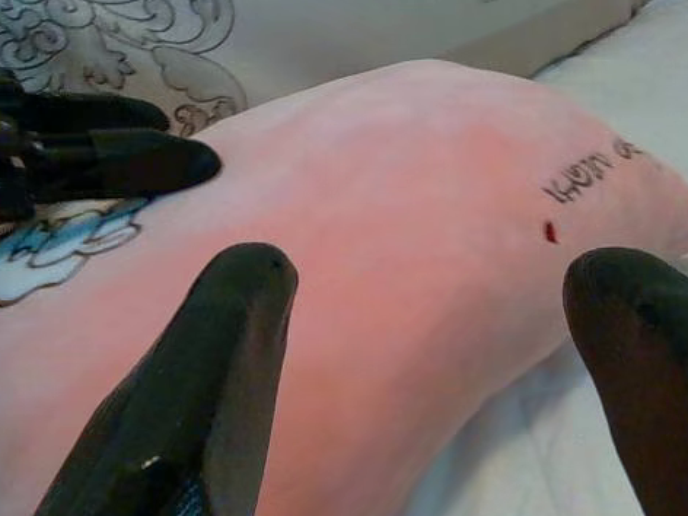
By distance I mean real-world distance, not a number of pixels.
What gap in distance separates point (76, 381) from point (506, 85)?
0.847 ft

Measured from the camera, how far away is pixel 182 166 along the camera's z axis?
0.257 m

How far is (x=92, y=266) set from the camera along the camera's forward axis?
0.226 metres

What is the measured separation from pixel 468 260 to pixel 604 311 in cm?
13.8

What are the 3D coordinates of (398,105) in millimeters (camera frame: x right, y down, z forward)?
(27, -76, 294)

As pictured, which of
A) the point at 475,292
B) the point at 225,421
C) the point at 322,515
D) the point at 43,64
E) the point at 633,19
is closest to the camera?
the point at 225,421

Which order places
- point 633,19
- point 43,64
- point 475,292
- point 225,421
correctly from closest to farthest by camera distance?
point 225,421, point 475,292, point 43,64, point 633,19

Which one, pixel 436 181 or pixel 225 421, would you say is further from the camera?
pixel 436 181

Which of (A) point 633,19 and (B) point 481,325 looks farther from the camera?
(A) point 633,19

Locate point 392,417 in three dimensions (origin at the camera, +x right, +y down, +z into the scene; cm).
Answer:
(1.6, 5.3, 20.1)

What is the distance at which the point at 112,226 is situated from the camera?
24.2 centimetres

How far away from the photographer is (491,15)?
1.957 feet

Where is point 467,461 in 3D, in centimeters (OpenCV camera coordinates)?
(5.6, 9.3, 27.4)

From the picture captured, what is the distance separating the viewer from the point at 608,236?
26.4 centimetres

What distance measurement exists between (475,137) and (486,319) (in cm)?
9.3

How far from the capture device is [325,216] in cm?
23.5

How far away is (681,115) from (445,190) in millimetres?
462

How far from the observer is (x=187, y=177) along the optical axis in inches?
10.20

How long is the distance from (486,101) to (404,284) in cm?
13.5

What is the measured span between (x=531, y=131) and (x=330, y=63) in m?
0.222

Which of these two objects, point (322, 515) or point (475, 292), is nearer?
point (322, 515)

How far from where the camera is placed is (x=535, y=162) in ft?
0.873

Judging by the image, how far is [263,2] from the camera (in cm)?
41.4
